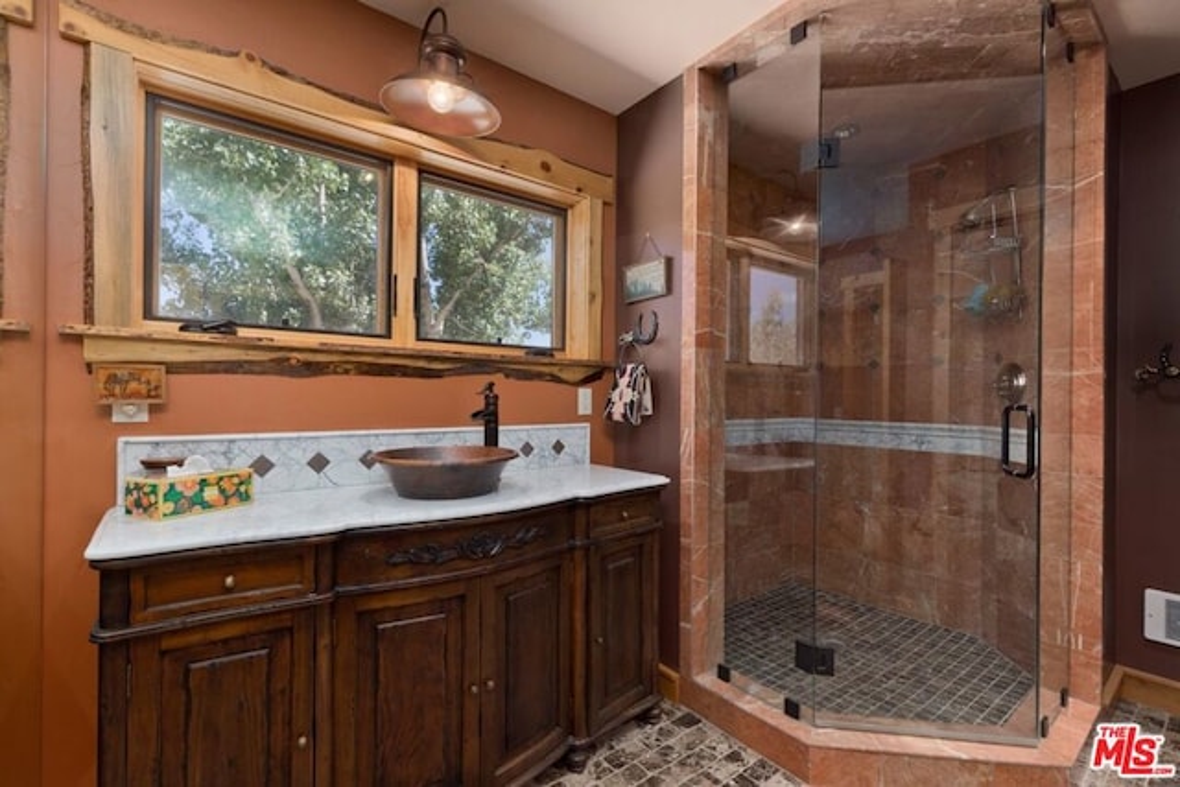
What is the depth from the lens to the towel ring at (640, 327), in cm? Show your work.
Edges: (619, 335), (658, 335)
True size across the view ≈ 17.6 cm
Size in the image = 658 - 619 = 39 px
Focal length ≈ 520 px
Depth = focal length × true size / size in the image = 520 × 17.6 / 39 = 234.7 cm
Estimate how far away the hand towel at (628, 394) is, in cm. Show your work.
Edges: (633, 361), (633, 426)
True size across the view ≈ 27.9 cm
Size in the image = 426 - 361 = 65 px
Depth = focal length × true size / size in the image = 520 × 27.9 / 65 = 223.2 cm
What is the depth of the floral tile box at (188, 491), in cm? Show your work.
Edges: (123, 499), (254, 489)
True size across the view ≈ 32.7 cm
Size in the image = √((254 - 123)² + (499 - 489)²) = 131 px
Depth = focal length × true size / size in the image = 520 × 32.7 / 131 = 129.8 cm
